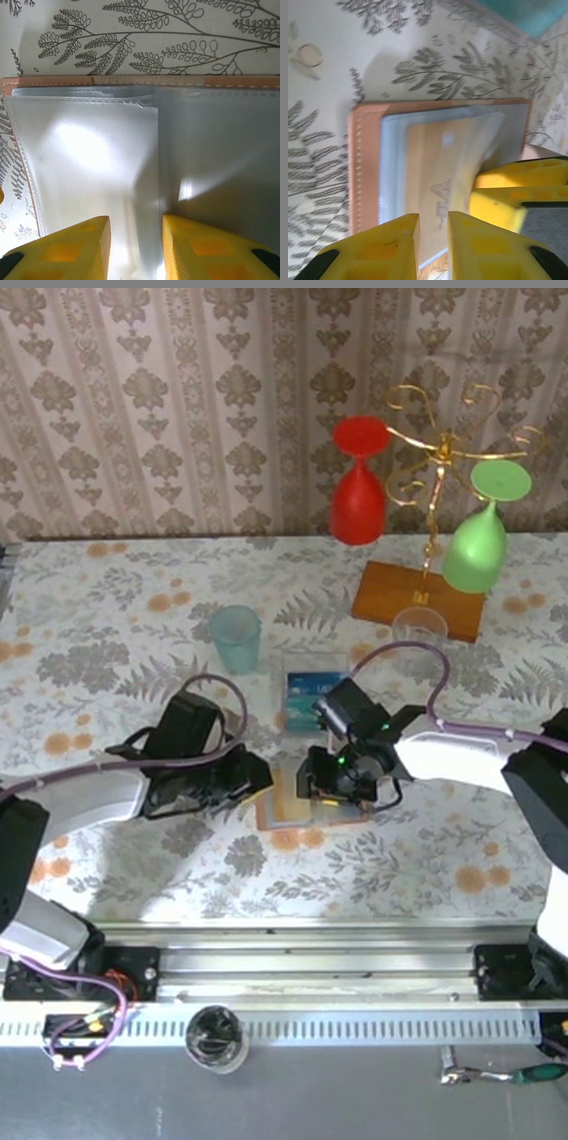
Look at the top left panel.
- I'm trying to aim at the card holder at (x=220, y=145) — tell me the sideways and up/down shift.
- 1.1 in to the right / 1.5 in up
